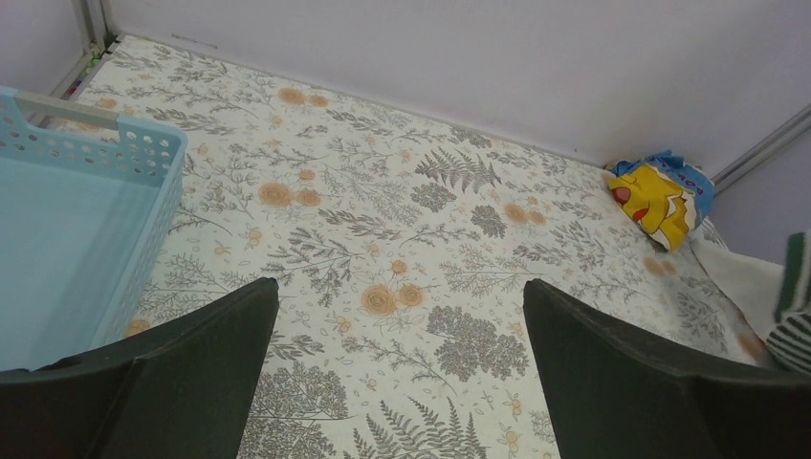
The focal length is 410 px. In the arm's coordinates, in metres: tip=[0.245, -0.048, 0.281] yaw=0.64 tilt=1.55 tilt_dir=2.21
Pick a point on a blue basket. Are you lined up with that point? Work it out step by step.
Blue basket: at (88, 190)
Going straight down, the gripper lands at: (296, 444)
Error right in the picture ≈ -0.250 m
Error up in the picture ≈ 0.216 m
Picture right, in the arm's axes = (cos(yaw), sin(yaw)) = (cos(0.64), sin(0.64)) = (0.802, 0.597)
Picture up, in the arm's axes = (-sin(yaw), cos(yaw)) = (-0.597, 0.802)
Move = error right * picture right + error up * picture up = -0.250 * (0.802, 0.597) + 0.216 * (-0.597, 0.802) = (-0.329, 0.024) m
Goal = tip + move = (0.245, -0.048) + (-0.329, 0.024) = (-0.084, -0.024) m
Distance to move = sqrt((-0.329)^2 + 0.024^2) = 0.330 m
Lined up (within 0.02 m)? 0.330 >= 0.02, so no
